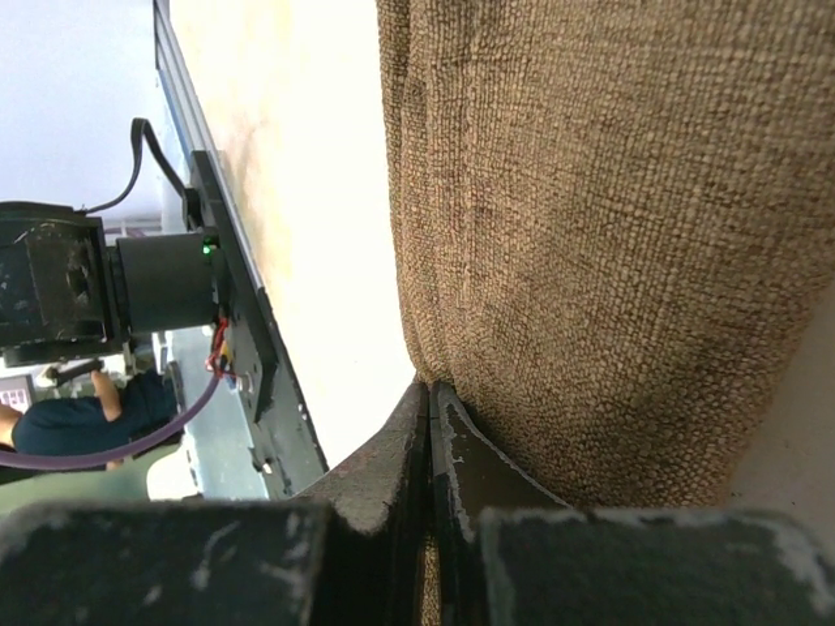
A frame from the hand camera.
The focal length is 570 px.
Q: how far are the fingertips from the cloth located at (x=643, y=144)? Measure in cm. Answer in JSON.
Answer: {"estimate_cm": 8.9}
